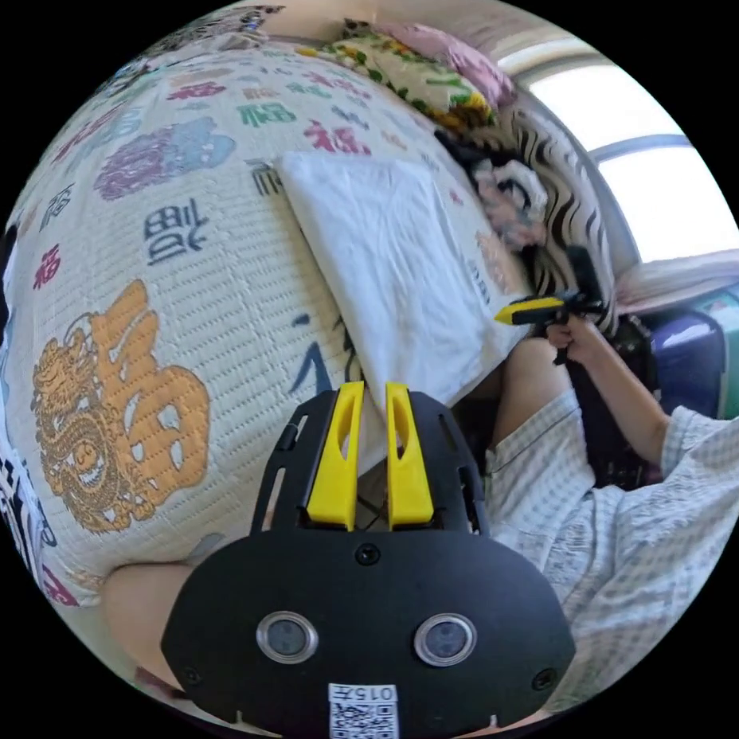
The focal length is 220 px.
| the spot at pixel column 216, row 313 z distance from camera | 17 cm |
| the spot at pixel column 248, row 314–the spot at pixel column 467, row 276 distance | 37 cm |
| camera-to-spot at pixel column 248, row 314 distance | 18 cm |
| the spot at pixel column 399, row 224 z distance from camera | 30 cm |
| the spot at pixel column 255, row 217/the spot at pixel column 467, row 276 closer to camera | The spot at pixel column 255, row 217 |
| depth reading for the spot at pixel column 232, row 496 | 15 cm |
